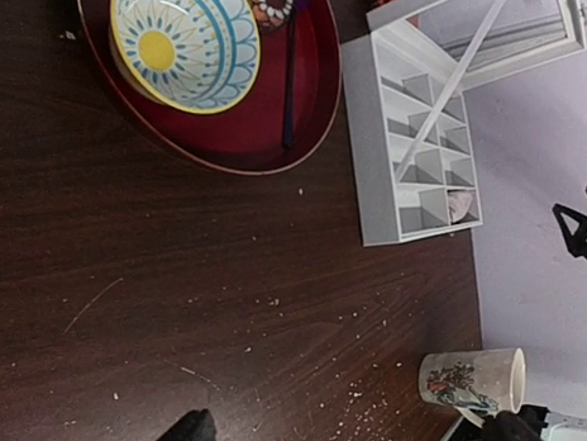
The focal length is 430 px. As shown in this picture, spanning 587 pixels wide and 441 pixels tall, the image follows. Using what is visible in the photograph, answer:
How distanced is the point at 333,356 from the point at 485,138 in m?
0.63

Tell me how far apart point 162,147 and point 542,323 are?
0.83m

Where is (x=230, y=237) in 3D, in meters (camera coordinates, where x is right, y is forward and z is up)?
(-0.051, 0.343, -0.014)

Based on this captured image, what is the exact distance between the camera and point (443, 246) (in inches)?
26.90

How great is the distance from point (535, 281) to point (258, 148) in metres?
0.70

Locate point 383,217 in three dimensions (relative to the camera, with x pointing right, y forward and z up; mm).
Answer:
(102, 471, 4)

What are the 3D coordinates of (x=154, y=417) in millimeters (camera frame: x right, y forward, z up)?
(-99, 266, -135)

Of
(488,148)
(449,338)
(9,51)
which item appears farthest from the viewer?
(488,148)

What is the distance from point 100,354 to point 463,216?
0.58 m

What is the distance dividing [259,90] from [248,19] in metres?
0.09

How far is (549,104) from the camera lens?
72.7 cm

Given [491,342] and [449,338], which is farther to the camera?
[491,342]

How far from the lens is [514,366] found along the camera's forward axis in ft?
1.57

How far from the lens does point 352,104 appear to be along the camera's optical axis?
0.49 m

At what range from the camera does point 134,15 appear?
0.27 metres

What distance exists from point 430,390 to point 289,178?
1.214 ft

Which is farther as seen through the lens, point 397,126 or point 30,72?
point 397,126

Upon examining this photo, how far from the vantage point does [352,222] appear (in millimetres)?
481

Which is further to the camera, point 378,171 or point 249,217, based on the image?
point 378,171

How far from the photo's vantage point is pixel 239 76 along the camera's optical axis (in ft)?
0.97

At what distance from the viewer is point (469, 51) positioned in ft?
1.29

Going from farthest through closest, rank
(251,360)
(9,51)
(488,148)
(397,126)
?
(488,148), (397,126), (251,360), (9,51)

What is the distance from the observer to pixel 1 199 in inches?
8.30
